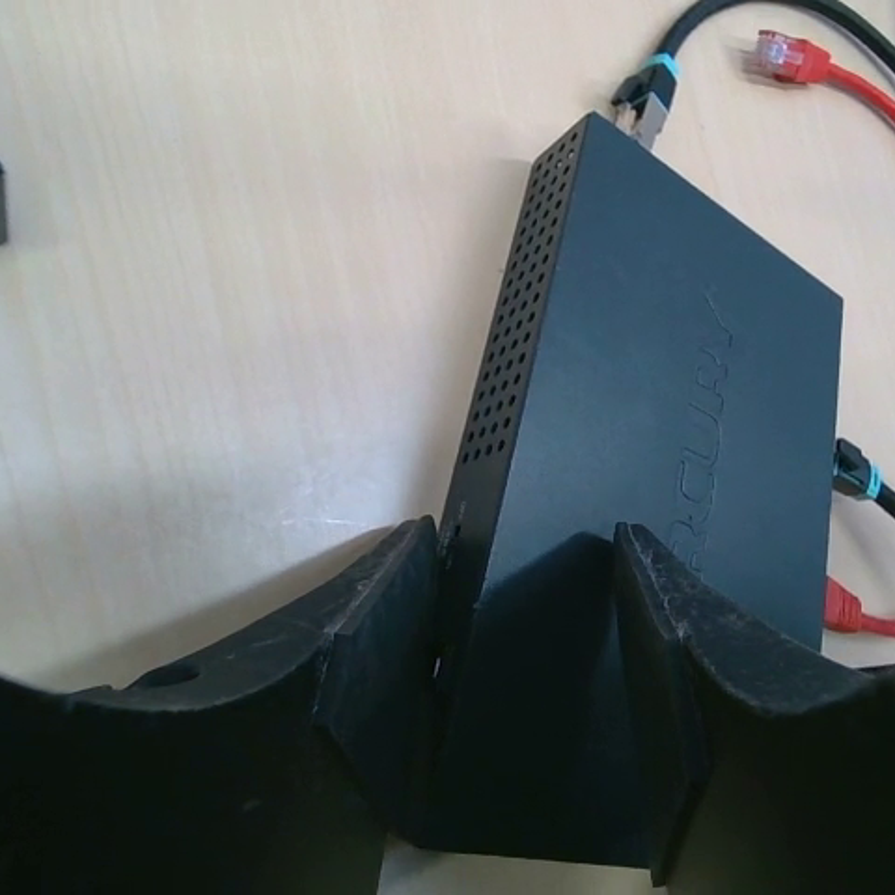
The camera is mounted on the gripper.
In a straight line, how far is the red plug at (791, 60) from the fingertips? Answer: That's about 21.1 centimetres.
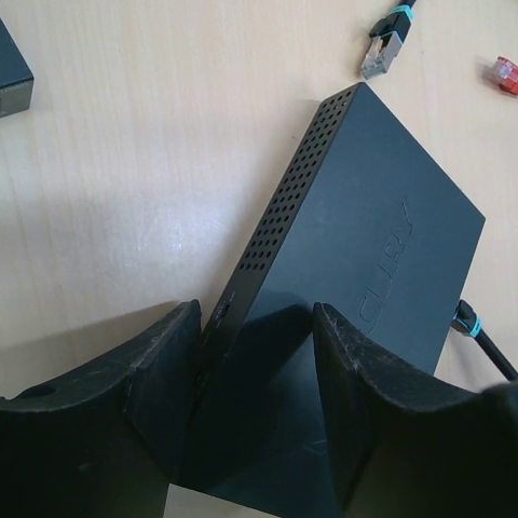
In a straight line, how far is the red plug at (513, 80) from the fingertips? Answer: That's about 22.4 centimetres.
